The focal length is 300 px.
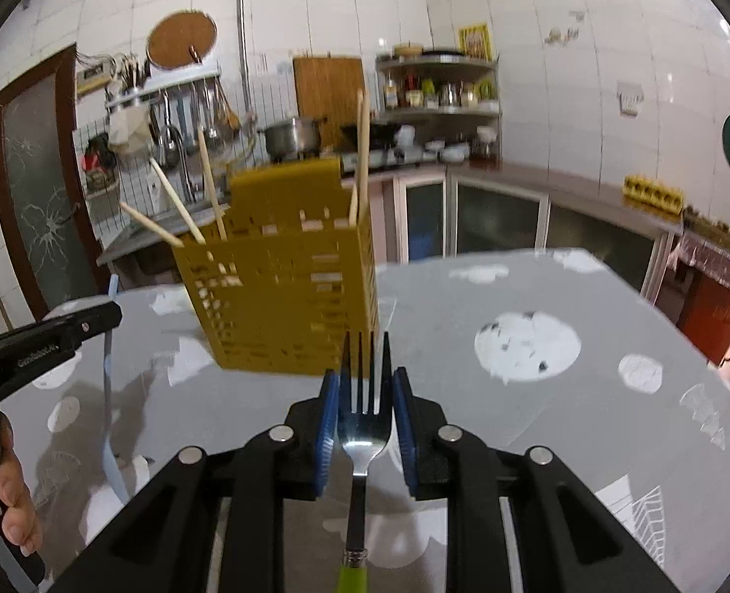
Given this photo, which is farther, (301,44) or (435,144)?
(435,144)

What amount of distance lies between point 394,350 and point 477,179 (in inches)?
48.17

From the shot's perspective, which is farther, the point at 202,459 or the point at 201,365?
the point at 201,365

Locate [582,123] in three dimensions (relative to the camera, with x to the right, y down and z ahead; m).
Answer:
(1.134, -0.903, 1.082)

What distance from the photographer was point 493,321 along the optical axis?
289 mm

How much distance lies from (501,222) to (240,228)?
124.9cm

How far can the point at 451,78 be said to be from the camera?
1.490 meters

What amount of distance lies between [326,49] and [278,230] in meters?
1.710

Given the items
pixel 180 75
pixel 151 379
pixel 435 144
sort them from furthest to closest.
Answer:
pixel 435 144, pixel 180 75, pixel 151 379

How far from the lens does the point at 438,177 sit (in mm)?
1359

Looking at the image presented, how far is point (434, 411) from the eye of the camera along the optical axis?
0.092m

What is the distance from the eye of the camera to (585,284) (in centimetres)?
33.1

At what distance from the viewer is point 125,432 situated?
190 mm

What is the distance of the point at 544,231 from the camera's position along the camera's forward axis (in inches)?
41.03

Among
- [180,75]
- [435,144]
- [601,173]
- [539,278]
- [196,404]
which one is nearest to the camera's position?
[196,404]

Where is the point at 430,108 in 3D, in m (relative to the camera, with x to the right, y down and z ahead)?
(0.377, -1.078, 1.470)

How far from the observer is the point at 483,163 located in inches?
55.07

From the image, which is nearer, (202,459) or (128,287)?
(202,459)

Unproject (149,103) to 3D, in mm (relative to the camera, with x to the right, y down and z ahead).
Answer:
(-977, -880, 901)

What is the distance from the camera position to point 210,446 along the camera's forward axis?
18.9 cm

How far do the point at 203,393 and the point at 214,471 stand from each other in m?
0.206

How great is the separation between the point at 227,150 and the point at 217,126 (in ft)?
0.462

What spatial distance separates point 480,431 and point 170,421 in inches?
9.85
